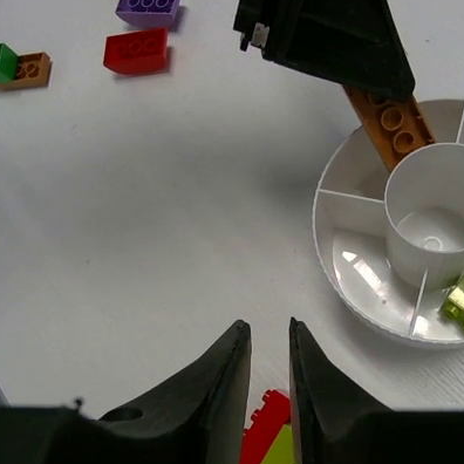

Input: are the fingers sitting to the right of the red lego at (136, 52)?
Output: Yep
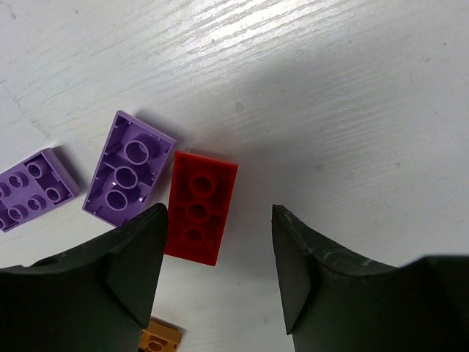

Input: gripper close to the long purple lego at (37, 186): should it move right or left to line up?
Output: Left
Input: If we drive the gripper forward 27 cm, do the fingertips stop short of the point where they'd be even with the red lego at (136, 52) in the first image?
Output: Yep
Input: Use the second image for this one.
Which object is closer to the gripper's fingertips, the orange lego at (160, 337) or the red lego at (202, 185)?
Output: The red lego
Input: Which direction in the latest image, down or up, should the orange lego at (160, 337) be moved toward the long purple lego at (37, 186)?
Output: Up
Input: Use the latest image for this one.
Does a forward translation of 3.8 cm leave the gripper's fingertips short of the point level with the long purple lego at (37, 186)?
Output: Nope
